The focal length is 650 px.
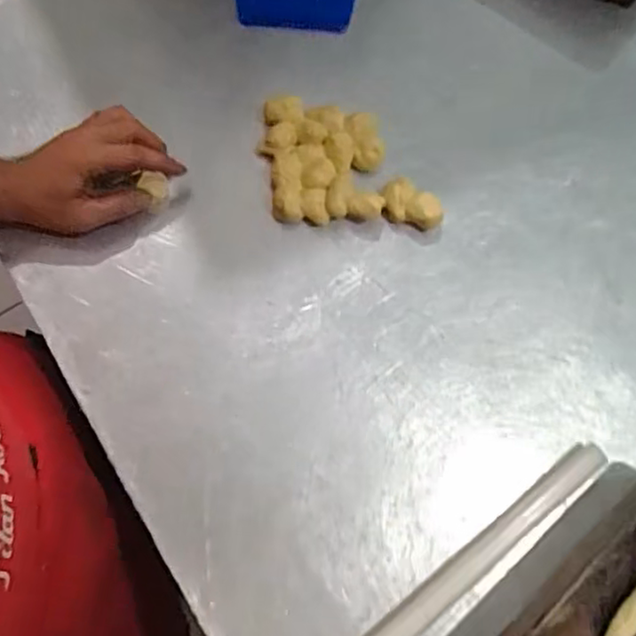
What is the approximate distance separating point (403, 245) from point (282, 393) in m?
0.170

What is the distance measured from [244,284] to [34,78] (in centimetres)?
29.7

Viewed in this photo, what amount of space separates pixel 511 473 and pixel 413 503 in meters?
0.083

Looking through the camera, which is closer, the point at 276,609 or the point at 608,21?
the point at 276,609

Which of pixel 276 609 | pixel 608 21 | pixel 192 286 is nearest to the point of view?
pixel 276 609

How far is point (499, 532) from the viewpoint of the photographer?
0.530m

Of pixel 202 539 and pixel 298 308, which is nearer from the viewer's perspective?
pixel 202 539

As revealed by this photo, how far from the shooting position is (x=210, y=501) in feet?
1.694

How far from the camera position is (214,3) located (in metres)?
0.613

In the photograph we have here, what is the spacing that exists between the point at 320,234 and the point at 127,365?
201 millimetres

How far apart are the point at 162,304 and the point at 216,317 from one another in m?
0.048

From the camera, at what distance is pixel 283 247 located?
0.577 metres

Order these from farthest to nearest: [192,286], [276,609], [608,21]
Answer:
[608,21] > [192,286] > [276,609]

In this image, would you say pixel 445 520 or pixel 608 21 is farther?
pixel 608 21

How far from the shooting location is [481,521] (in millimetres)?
534

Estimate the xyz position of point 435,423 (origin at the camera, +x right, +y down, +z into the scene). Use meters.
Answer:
(0.094, 0.083, 0.547)

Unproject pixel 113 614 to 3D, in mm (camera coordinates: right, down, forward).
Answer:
(-184, 259, 591)

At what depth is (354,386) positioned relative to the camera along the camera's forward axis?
0.549 metres

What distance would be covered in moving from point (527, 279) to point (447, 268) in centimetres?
7.0

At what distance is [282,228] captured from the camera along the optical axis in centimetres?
57.9

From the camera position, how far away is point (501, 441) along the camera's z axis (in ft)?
1.800

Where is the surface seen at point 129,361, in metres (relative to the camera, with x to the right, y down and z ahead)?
(-0.158, 0.033, 0.539)

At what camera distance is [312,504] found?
0.524 metres
